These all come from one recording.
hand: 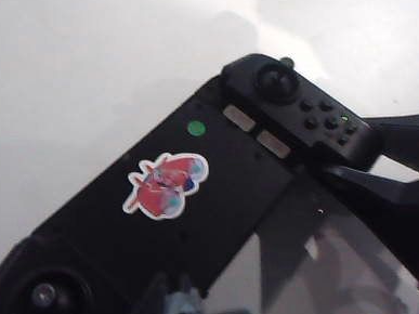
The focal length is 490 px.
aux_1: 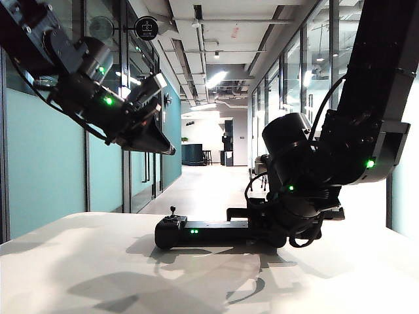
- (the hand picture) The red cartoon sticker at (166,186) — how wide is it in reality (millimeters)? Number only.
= 38
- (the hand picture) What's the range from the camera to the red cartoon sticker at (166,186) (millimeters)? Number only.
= 265
